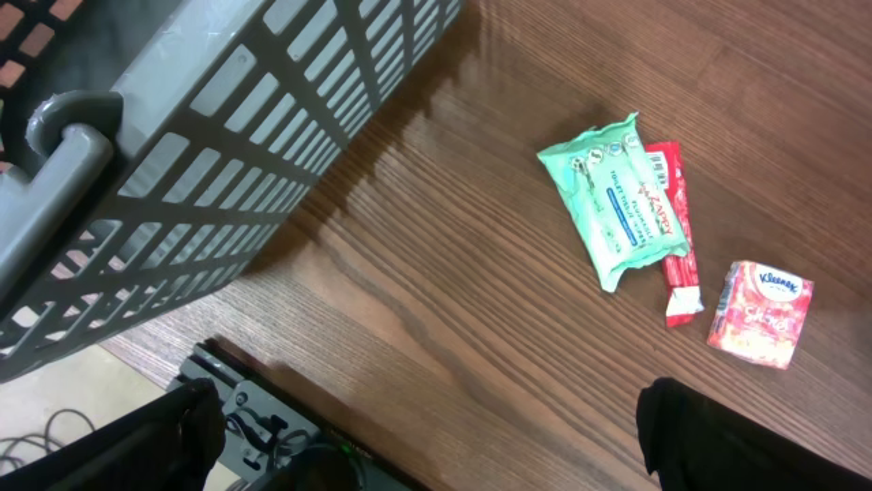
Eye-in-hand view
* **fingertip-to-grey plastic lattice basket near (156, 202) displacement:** left by 101 millimeters, up by 17 millimeters, forward by 78 millimeters
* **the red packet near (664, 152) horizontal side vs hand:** right
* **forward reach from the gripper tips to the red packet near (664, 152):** 296 millimeters
